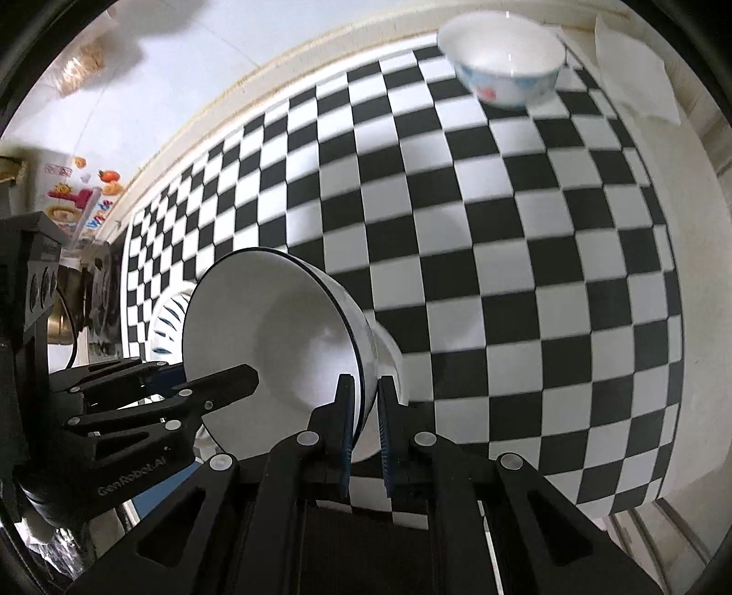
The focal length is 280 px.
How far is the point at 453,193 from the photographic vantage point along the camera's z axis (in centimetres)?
21.4

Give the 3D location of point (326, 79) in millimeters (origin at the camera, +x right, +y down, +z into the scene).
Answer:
(-48, -297, 277)

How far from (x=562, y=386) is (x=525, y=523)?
0.18 metres

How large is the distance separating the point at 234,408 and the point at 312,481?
0.11 metres

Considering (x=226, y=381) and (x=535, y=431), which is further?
(x=535, y=431)

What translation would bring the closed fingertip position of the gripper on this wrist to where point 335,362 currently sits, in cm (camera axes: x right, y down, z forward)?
(-1.7, -0.5, 3.1)

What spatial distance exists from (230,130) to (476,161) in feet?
1.24

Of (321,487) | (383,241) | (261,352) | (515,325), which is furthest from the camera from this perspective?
(383,241)

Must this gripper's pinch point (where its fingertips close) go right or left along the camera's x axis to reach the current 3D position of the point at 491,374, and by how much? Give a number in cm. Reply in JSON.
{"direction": "right", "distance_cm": 9.7}

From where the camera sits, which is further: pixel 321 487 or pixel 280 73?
pixel 280 73

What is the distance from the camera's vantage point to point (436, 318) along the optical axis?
0.713ft

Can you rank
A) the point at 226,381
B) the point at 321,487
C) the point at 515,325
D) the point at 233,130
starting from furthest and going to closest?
the point at 233,130 → the point at 515,325 → the point at 226,381 → the point at 321,487

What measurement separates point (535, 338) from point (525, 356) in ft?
0.05

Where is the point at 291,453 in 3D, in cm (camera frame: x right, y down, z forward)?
(-2.0, 4.0, 6.9)

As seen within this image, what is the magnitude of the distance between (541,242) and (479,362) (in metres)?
0.10

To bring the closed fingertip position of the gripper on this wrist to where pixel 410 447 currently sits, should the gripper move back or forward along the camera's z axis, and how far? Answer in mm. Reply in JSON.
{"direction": "back", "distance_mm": 55}

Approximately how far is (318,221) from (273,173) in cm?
10.3

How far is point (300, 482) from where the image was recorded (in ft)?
0.20

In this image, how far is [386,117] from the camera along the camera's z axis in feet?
0.79

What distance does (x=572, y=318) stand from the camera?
17.2 centimetres

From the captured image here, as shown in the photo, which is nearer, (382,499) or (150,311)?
(382,499)

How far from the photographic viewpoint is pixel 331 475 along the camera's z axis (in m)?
0.07

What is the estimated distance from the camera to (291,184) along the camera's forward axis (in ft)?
0.94

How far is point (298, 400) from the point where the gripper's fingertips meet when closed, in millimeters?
63

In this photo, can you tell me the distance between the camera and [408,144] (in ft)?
0.76

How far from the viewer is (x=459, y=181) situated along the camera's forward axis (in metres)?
0.21

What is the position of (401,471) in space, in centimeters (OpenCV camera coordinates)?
(1.0, 4.4, 6.7)
